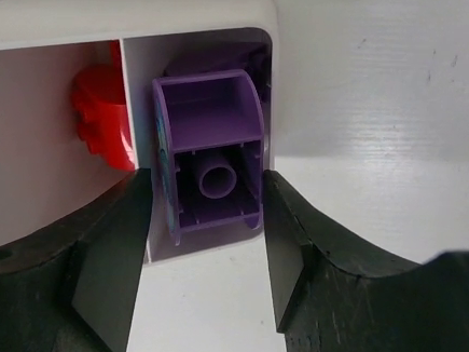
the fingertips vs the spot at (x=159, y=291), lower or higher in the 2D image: higher
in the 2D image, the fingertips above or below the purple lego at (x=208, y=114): below
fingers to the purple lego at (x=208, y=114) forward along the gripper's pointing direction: 0.6 in
